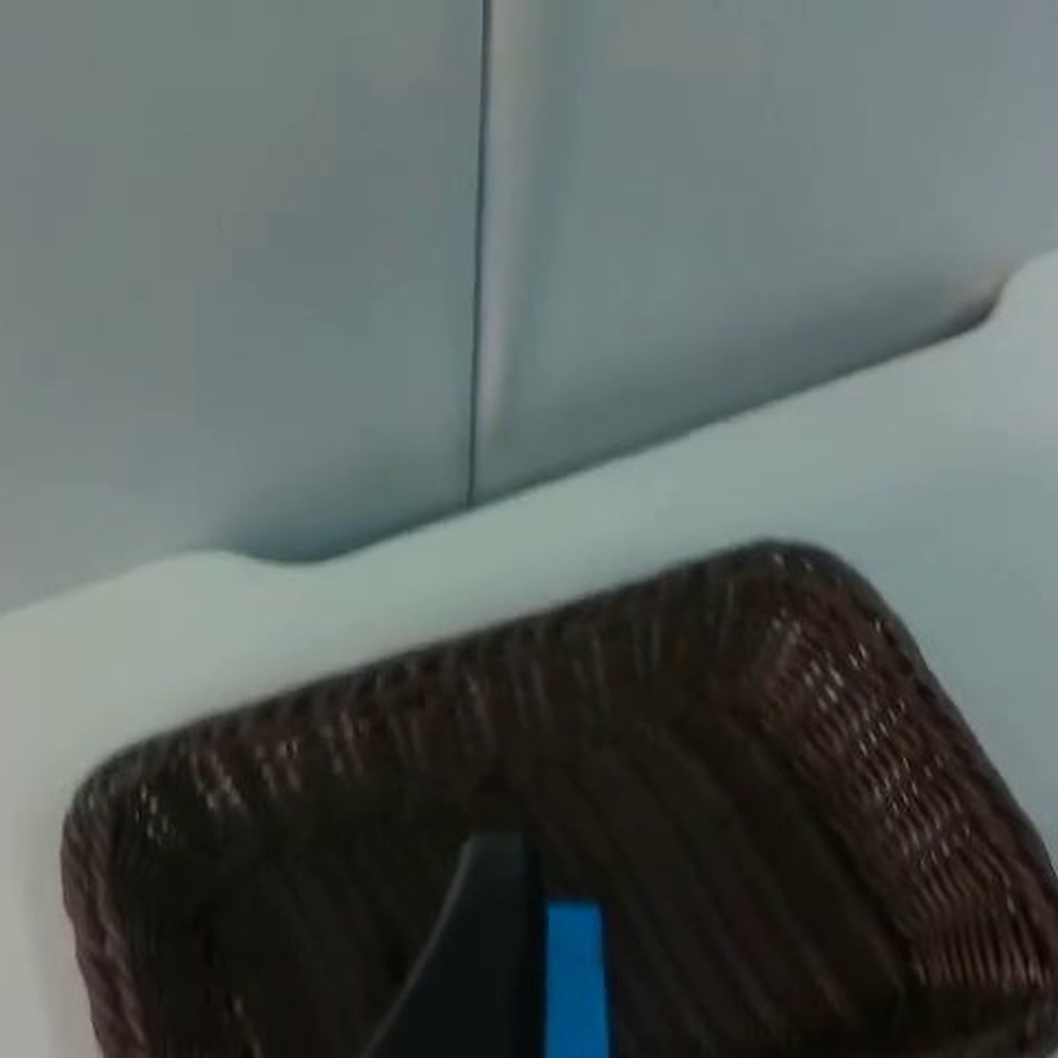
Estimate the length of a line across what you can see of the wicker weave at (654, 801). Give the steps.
Real span ≈ 30.1 cm
Edges: (76, 801), (1010, 801)
Span in the image = 1010 - 76 = 934 px
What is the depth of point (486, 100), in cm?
43.6
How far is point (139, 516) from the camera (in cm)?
54.0
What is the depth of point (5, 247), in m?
0.404
